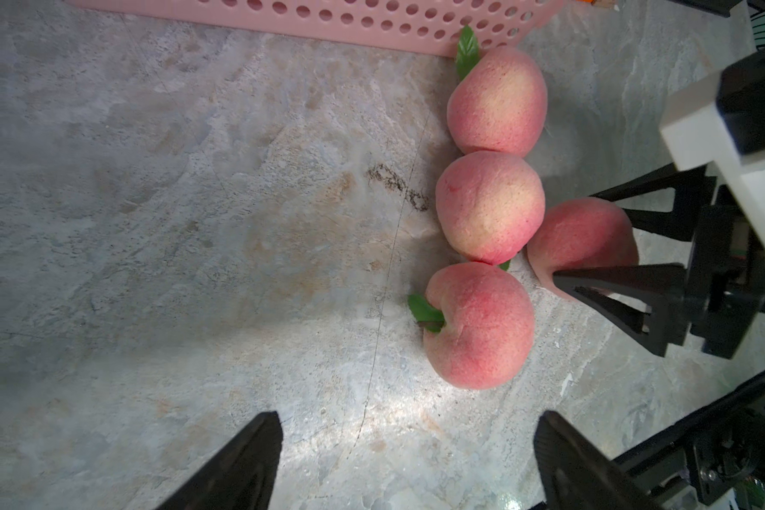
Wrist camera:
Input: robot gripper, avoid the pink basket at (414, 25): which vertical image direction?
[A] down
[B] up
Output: A
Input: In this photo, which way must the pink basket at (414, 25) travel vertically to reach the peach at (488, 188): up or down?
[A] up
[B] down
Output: B
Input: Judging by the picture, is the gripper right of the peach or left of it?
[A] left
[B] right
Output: A
